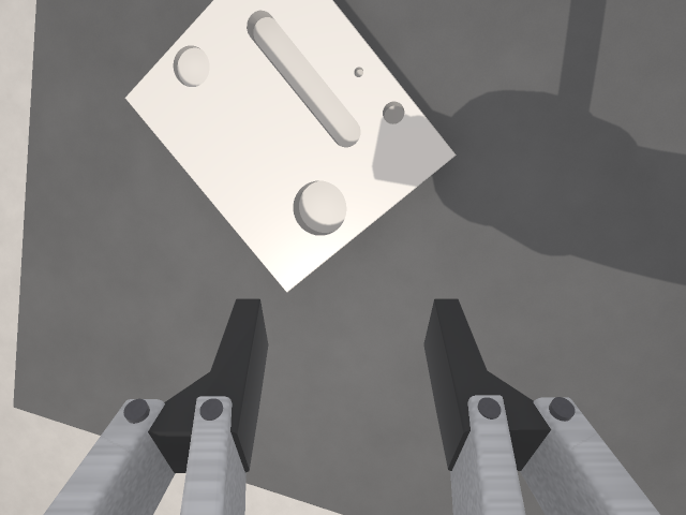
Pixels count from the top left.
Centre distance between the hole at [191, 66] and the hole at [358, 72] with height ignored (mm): 104
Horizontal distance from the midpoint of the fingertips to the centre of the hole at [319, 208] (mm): 45
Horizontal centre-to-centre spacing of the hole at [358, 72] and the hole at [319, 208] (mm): 83
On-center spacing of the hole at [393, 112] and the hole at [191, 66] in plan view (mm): 128
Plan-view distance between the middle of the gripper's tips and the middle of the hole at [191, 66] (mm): 161
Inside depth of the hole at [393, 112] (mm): 15
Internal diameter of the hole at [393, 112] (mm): 13
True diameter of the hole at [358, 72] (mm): 6
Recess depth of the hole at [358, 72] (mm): 5
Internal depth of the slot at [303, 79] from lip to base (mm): 11
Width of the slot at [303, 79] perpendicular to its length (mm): 17
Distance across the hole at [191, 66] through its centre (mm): 24
